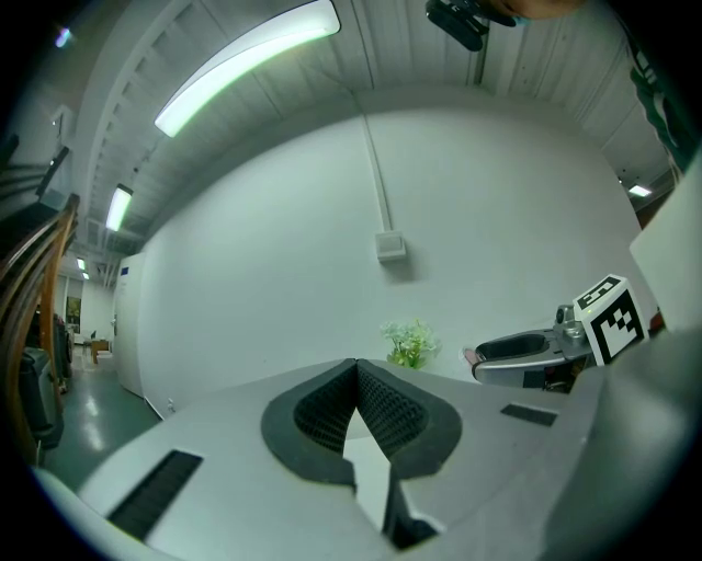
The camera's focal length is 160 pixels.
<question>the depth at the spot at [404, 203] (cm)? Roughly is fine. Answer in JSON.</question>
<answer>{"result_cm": 56}</answer>
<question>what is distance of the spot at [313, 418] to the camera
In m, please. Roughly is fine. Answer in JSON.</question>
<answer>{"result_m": 0.06}</answer>
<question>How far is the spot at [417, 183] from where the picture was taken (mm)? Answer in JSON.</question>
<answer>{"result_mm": 562}</answer>
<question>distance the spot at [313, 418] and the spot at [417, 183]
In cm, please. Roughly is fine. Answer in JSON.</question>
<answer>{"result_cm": 71}</answer>
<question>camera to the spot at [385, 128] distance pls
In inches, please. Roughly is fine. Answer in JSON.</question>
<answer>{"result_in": 26}</answer>
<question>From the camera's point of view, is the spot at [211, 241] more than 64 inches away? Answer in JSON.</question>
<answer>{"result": false}</answer>
